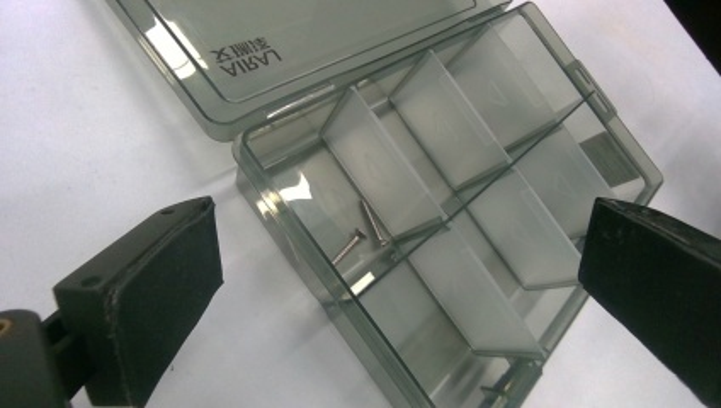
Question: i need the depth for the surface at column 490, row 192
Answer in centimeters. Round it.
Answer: 18 cm

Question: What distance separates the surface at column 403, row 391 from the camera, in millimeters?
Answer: 121 mm

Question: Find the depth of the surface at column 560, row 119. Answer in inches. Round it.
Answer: 8 in

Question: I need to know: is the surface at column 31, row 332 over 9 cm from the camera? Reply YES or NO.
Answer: NO

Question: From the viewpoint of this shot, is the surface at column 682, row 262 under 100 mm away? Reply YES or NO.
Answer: YES

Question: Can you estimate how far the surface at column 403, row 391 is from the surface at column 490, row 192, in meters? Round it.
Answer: 0.10 m

